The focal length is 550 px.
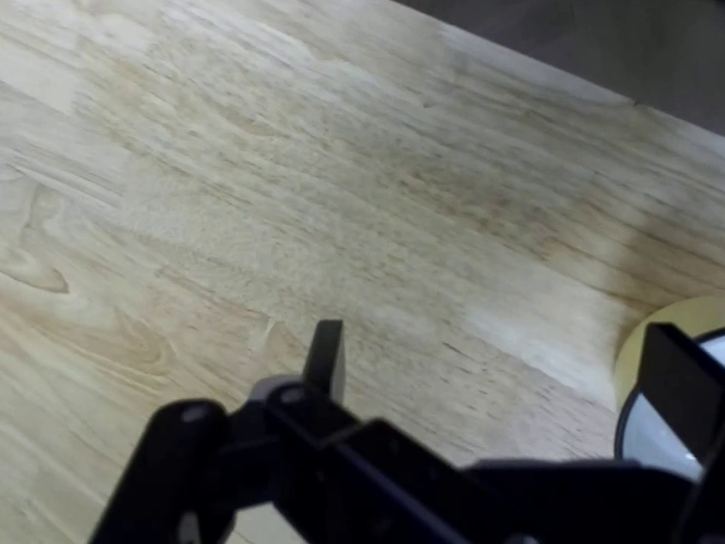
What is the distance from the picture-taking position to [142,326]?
37.5 cm

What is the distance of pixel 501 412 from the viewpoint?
0.295 meters

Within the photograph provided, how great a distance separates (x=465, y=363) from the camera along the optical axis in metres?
0.298

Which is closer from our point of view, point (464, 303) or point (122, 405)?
point (464, 303)

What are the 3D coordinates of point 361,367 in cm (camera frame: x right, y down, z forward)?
(0.0, 5.5, 32.1)

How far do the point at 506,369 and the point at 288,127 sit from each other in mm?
180

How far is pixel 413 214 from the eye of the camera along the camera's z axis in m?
0.297

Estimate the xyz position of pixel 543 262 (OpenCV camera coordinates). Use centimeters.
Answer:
(9.2, -0.5, 27.6)

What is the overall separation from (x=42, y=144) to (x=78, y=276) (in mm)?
91

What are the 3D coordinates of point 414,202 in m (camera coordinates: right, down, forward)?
(0.028, -0.037, 0.296)

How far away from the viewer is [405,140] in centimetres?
29.3

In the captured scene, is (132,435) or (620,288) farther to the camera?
(132,435)

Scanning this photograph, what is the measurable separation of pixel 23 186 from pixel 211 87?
6.48 inches

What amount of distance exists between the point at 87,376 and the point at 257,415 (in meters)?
0.332

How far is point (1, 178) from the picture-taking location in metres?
0.401

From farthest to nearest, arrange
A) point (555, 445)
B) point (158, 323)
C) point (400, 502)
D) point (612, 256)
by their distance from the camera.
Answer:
point (158, 323) > point (555, 445) > point (612, 256) > point (400, 502)

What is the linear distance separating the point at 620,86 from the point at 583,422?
760 millimetres

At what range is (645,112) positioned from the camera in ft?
0.820

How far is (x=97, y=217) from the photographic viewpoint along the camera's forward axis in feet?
1.231

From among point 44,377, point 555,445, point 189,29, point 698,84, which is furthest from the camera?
point 698,84

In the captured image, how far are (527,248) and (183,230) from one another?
0.209 meters

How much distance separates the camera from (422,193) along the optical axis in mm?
294

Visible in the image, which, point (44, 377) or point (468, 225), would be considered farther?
point (44, 377)
